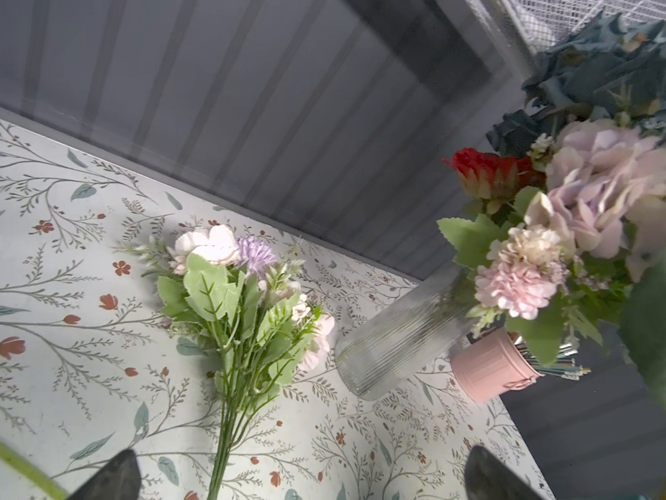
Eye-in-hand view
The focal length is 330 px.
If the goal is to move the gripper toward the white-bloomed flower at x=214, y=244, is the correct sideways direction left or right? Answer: left
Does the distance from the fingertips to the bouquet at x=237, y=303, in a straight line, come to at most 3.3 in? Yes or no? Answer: No
